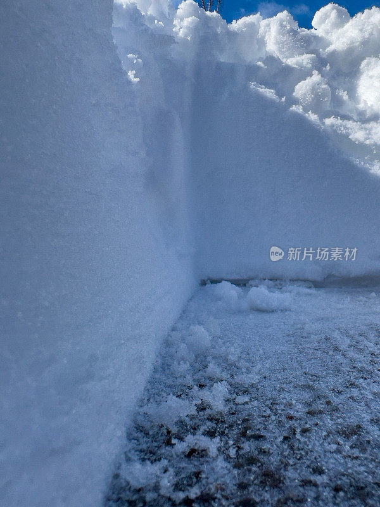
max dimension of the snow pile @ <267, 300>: 13 centimetres
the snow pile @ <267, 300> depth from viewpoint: 104 centimetres
